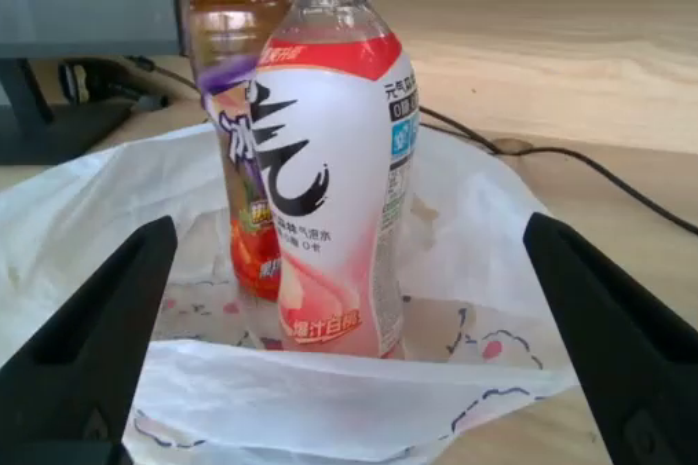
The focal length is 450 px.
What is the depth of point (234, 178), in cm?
25.7
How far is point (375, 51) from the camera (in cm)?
14.2
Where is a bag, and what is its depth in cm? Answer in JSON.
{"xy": [48, 275], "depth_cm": 27.2}
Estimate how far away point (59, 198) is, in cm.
28.3
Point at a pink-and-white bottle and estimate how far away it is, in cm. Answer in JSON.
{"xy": [336, 179], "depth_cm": 15.7}
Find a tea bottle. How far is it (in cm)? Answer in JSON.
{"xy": [231, 152], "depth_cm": 24.4}
